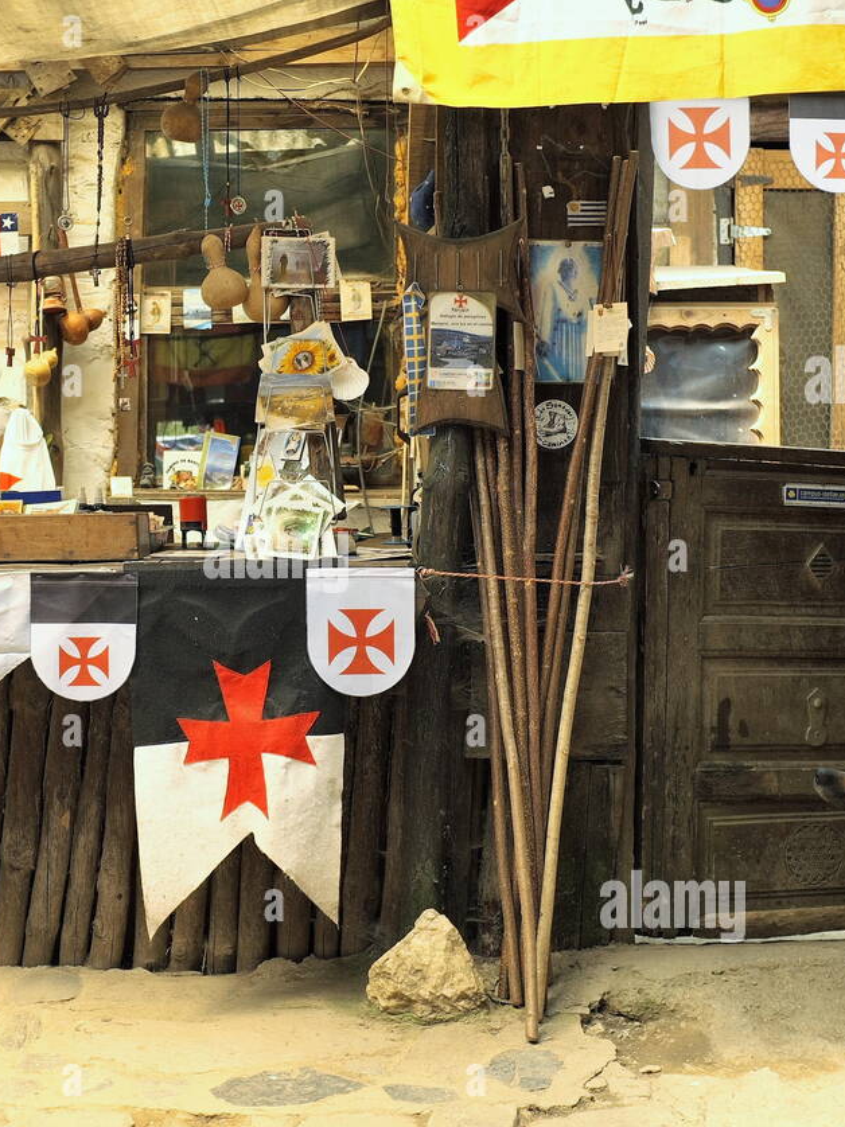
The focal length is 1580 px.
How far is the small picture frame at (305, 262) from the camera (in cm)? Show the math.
Edge pixels: (261, 265), (338, 265)
True size ≈ 28.0 cm
Size in pixels = 338 - 261 = 77 px
Distance from the camera = focal length * true size / size in pixels = 1580 * 28.0 / 77 = 574.5 cm
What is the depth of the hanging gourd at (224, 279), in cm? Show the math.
Edge pixels: (203, 237), (242, 305)
True size ≈ 32.0 cm
Size in pixels = sqrt((242 - 203)^2 + (305 - 237)^2) = 78 px
Distance from the camera = focal length * true size / size in pixels = 1580 * 32.0 / 78 = 648.2 cm
